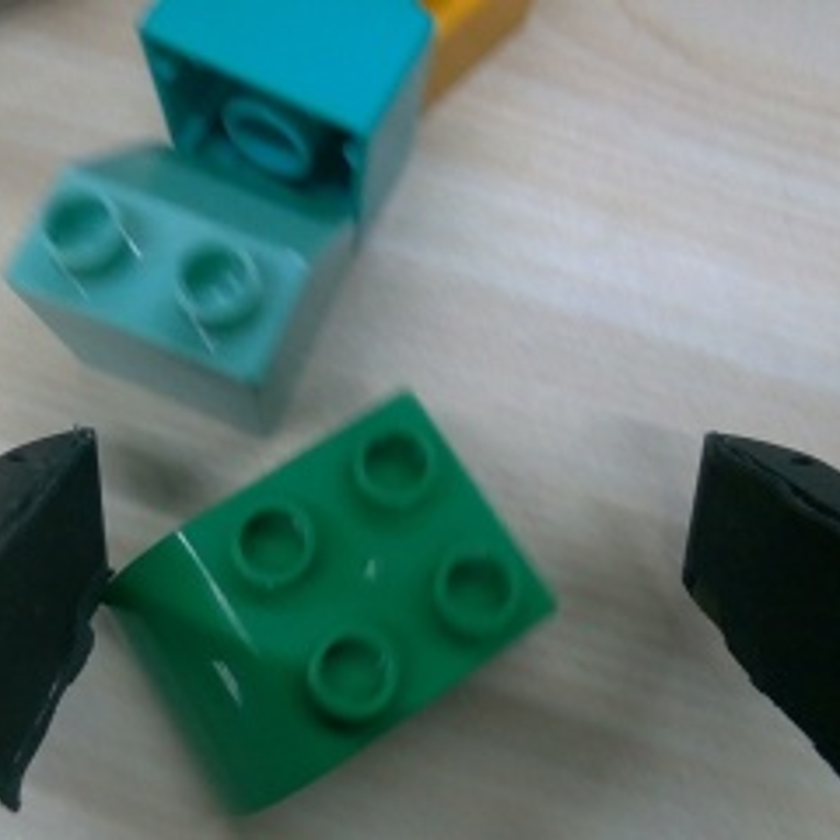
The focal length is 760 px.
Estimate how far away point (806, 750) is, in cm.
10.2
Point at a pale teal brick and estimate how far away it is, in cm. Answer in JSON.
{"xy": [173, 278], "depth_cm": 8.1}
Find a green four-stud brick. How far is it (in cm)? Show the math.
Location: (348, 593)
Edges: (171, 705), (482, 495)
Size in pixels = sqrt((482 - 171)^2 + (705 - 495)^2) = 375 px
Actual size: about 4.2 cm
Distance = focal length * actual size / size in pixels = 760 * 4.2 / 375 = 8.5 cm
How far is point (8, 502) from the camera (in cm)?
6.9
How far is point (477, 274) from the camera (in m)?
0.118
